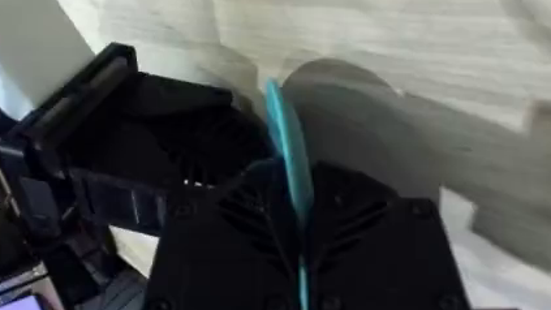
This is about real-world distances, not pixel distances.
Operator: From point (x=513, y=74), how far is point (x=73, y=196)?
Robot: 20.3 cm
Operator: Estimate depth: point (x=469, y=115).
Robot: 17.7 cm
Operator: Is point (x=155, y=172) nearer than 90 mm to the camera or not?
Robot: no
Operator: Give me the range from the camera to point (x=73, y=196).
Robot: 23.9 cm
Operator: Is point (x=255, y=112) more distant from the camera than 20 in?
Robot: no
